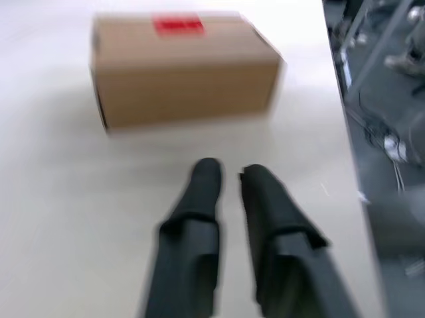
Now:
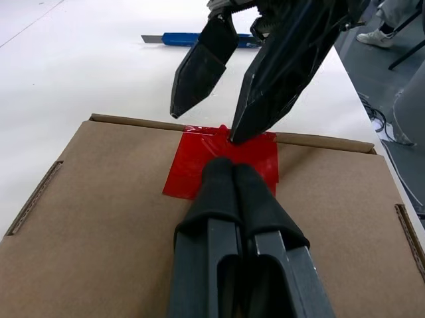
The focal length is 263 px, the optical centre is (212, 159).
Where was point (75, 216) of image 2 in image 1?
[152, 70]
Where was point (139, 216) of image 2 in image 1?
[187, 73]
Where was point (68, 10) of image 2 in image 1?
out of view
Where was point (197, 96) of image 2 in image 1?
hidden
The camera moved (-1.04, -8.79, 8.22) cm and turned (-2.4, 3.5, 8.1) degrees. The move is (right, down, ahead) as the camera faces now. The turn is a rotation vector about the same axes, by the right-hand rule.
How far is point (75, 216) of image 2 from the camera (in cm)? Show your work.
Same point in image 1: (152, 70)
Lens distortion: small
Without the rotation = (152, 70) rotated by (2.4, -3.5, -8.1) degrees = (121, 67)
Shift in y = 67 - 216 = -149 px
Pixels from centre = 67 - 159 = -92 px
Depth = (focal length · move down - pixels from centre · move ahead) / shift = (263 · (-8.79) - (-92) · 8.22) / (-149) = (-2311.77 - (-756.24)) / (-149) = -1555.53 / (-149) = 10.4 cm
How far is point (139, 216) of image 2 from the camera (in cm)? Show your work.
Same point in image 1: (187, 73)
Lens distortion: small
Without the rotation = (187, 73) rotated by (2.4, -3.5, -8.1) degrees = (157, 65)
Shift in y = 65 - 216 = -151 px
Pixels from centre = 65 - 159 = -94 px
Depth = (focal length · move down - pixels from centre · move ahead) / shift = (263 · (-8.79) - (-94) · 8.22) / (-151) = (-2311.77 - (-772.68)) / (-151) = -1539.09 / (-151) = 10.2 cm
